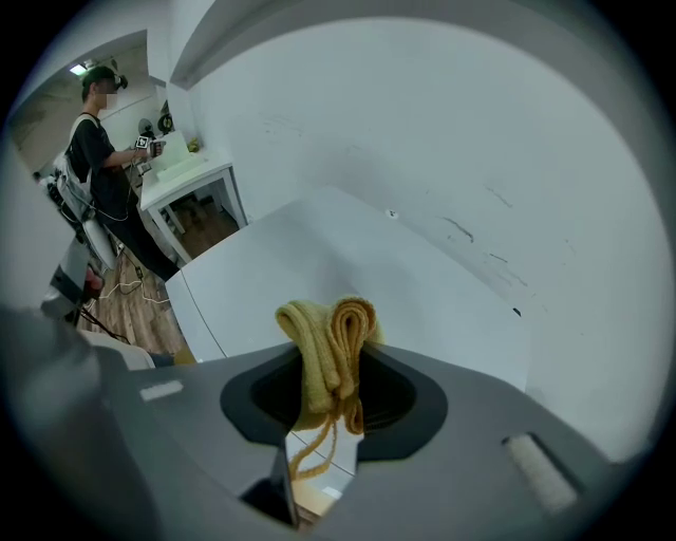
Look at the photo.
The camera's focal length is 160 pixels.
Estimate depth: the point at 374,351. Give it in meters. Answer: Its depth is about 0.087 meters.
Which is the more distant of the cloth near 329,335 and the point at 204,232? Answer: I think the point at 204,232.
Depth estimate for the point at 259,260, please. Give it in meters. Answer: Approximately 0.167 meters.
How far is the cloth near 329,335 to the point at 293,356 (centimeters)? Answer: 2.4 centimeters or so.
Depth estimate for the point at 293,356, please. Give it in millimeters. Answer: Around 81 millimeters.
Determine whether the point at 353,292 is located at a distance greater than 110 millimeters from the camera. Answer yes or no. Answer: Yes
